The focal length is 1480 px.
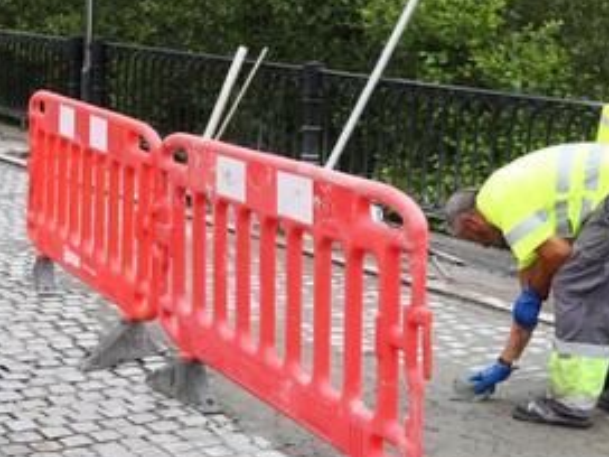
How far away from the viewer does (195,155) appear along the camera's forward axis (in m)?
6.16

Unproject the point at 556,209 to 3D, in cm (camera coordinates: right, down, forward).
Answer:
(101, -8, 611)

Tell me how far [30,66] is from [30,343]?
9.23 meters

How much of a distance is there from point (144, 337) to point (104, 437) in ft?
3.74

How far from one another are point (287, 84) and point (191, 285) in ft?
19.7

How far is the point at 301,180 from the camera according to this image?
5.38 m

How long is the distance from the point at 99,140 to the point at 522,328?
2.23 m

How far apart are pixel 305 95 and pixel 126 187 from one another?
396 centimetres

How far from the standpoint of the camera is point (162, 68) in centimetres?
1359

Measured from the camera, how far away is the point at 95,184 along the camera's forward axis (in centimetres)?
729

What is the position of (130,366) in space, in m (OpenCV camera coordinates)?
(-0.81, 0.64, 6.88)

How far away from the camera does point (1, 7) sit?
19.8 m

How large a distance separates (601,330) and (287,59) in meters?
9.49

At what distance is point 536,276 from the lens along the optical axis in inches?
246

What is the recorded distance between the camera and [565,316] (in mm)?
6238

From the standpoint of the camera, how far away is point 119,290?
688 cm

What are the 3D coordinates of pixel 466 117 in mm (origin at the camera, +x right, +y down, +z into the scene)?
(1040, -719, 9696)

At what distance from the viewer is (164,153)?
21.2ft
